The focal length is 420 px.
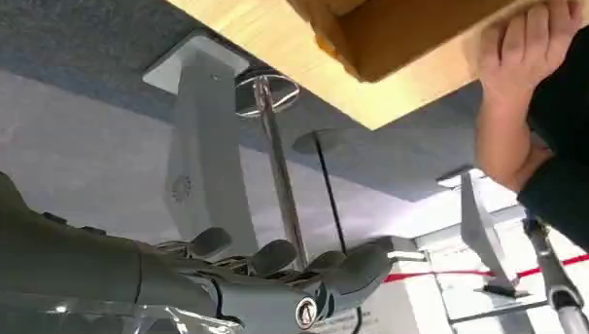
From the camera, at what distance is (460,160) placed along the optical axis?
3292mm

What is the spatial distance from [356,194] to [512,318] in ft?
9.525

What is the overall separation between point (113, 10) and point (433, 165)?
259.7 cm

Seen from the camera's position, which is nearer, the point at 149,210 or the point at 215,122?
the point at 215,122

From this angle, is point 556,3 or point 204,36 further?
point 204,36

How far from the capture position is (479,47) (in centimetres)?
53.2

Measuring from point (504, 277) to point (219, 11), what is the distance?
3.224m

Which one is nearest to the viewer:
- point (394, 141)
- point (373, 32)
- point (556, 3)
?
point (373, 32)

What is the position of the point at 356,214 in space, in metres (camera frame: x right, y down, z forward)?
(0.574, 0.452, 4.058)

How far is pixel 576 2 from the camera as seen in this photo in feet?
1.577

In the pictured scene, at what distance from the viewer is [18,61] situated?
1345 mm

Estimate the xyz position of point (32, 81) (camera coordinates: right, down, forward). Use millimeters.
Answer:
(-947, -309, 1442)

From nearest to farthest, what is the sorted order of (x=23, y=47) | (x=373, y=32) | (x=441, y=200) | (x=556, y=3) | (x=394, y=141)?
(x=373, y=32) → (x=556, y=3) → (x=23, y=47) → (x=394, y=141) → (x=441, y=200)

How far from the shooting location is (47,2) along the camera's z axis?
3.843 ft

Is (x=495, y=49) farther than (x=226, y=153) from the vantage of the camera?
No

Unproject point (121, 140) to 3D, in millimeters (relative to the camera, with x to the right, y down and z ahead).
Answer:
(-830, -125, 1948)

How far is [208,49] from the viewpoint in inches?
57.62

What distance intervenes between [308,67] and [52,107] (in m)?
1.486

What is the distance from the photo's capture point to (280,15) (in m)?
0.401

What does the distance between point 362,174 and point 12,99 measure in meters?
2.267

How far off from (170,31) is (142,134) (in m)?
0.701

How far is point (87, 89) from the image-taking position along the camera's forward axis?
61.28 inches

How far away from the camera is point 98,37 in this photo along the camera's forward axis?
1.340 m
